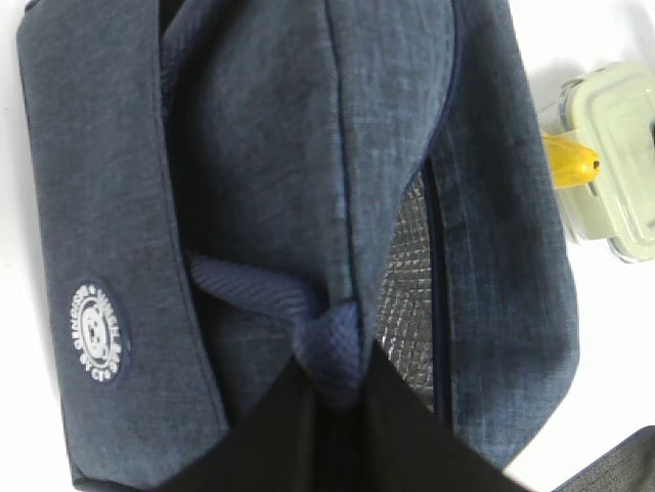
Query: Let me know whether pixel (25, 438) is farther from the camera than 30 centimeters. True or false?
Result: false
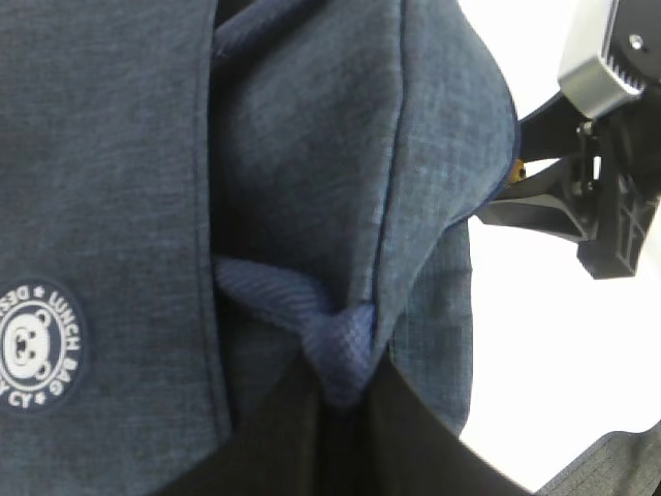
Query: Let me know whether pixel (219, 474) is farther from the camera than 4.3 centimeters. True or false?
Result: true
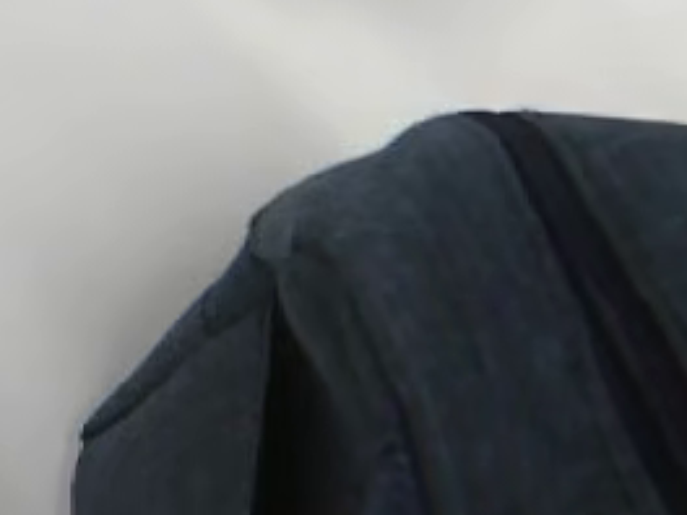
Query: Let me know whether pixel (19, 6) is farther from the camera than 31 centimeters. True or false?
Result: true
